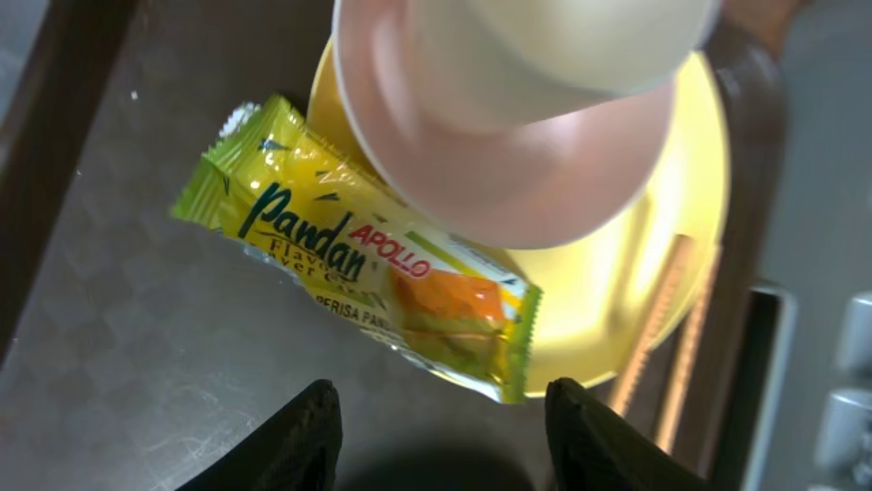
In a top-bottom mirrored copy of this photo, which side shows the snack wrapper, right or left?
Left.
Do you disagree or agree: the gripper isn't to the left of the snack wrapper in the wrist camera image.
Agree.
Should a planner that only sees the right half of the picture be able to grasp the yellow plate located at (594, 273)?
Yes.
